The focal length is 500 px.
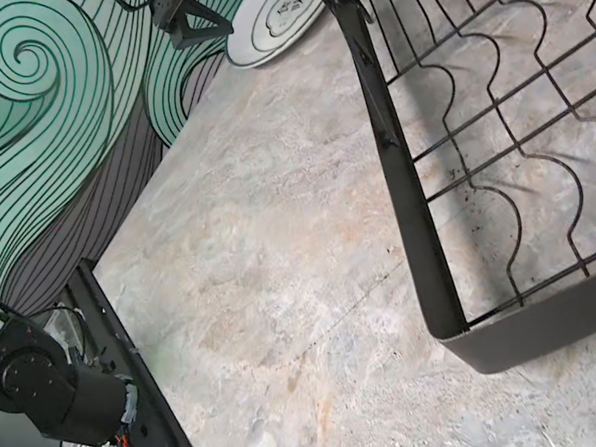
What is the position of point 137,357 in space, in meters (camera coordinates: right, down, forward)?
(-0.168, 0.135, 0.536)

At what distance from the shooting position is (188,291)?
52.9cm

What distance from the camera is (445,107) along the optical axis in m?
0.384

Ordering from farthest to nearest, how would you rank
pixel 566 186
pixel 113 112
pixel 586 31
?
pixel 113 112 > pixel 586 31 > pixel 566 186

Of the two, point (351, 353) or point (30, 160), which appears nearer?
point (351, 353)

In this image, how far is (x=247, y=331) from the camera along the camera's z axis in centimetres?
43.6

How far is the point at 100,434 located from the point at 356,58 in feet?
1.240

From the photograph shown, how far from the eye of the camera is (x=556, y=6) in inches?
13.67

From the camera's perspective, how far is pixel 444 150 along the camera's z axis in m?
0.366

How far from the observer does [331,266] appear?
0.399 m

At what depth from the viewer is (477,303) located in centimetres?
29.4

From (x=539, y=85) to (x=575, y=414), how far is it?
0.663 ft

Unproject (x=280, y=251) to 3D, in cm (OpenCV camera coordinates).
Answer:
(-1.3, 2.5, 45.1)

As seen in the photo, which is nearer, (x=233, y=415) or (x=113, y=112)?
(x=233, y=415)

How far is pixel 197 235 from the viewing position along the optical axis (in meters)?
0.562

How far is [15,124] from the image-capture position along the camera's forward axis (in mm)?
669

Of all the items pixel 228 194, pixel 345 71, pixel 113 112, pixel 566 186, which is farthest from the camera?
pixel 113 112

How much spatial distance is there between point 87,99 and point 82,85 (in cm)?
1.8

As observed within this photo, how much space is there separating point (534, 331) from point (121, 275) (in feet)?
1.779

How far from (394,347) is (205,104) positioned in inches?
18.88

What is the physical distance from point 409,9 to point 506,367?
34.8cm

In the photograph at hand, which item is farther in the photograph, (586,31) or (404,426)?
(586,31)

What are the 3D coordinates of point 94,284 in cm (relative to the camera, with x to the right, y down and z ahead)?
(-27.1, 8.0, 69.3)
